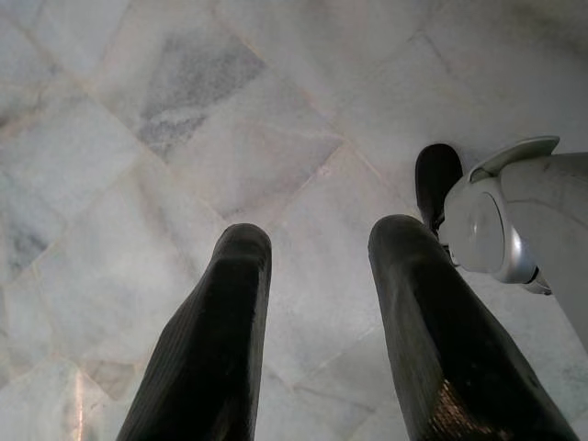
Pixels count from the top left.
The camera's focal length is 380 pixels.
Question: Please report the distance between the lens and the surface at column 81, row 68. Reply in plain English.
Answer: Maybe 26.5 in.

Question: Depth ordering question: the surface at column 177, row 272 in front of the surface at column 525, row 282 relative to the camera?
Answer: no

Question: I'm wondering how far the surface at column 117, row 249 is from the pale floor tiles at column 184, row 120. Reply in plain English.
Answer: Estimated: 11.0 in.

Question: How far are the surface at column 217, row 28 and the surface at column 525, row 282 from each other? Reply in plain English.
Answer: I get 23.3 in.

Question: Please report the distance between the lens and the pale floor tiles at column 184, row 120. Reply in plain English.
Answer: Approximately 25.7 in.

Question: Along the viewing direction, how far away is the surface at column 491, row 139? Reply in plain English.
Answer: Roughly 22.6 in from the viewpoint.

